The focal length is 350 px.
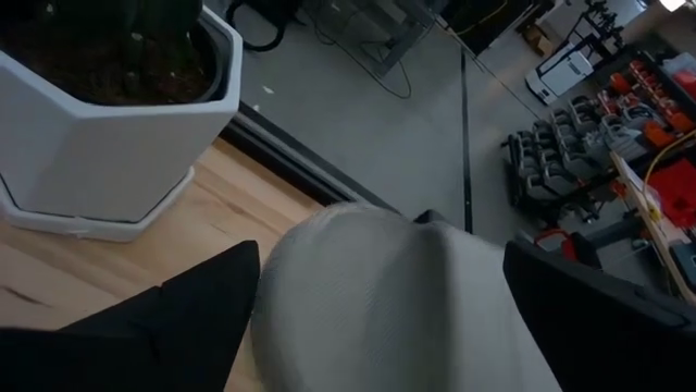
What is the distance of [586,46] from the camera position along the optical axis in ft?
13.67

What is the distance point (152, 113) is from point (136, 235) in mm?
129

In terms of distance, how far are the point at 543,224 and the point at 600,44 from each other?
2588 millimetres

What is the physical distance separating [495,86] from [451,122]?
1697mm

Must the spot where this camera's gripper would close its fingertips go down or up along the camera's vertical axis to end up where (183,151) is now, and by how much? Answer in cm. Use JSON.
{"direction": "up", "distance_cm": 4.7}

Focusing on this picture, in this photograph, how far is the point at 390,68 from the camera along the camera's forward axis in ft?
9.23

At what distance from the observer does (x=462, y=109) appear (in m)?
3.40

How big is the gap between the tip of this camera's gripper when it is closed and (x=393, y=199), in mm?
1901

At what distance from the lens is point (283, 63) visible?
200.9cm

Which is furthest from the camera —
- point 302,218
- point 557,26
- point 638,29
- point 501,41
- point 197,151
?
point 501,41

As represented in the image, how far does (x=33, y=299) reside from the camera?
213 millimetres

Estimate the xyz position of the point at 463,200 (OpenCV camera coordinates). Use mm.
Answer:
(799, 11, 2480)

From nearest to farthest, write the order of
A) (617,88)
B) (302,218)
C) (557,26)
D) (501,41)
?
(302,218)
(617,88)
(557,26)
(501,41)

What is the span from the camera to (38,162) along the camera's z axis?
172 millimetres

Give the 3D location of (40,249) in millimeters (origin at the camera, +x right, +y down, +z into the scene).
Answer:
(-202, 33, 228)

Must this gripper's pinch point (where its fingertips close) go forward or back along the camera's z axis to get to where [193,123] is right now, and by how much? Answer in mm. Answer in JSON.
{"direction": "forward", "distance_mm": 79}

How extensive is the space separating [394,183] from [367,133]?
1.192 ft

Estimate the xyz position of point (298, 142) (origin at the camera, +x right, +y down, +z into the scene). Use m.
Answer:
(-0.259, -0.285, 1.762)

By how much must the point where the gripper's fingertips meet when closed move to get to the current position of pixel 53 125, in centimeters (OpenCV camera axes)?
(-13.8, -5.1, 4.1)

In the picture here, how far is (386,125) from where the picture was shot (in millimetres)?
2380

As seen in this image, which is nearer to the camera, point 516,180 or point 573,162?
point 573,162

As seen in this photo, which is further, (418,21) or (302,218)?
(418,21)

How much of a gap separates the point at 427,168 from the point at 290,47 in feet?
3.87

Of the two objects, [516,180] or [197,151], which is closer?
[197,151]

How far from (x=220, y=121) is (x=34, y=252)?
0.15m

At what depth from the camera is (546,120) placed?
3199 mm

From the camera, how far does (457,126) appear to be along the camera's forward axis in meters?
3.10
